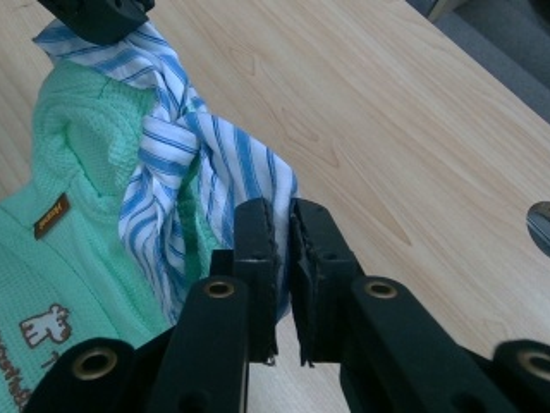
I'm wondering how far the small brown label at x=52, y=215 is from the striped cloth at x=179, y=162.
about 146 mm

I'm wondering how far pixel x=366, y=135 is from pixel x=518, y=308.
about 152 mm

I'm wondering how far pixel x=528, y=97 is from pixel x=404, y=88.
about 1111 mm

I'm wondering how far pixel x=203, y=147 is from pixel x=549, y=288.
about 269 mm

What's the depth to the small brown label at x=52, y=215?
about 202 mm

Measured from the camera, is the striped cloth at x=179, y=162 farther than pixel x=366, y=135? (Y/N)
N

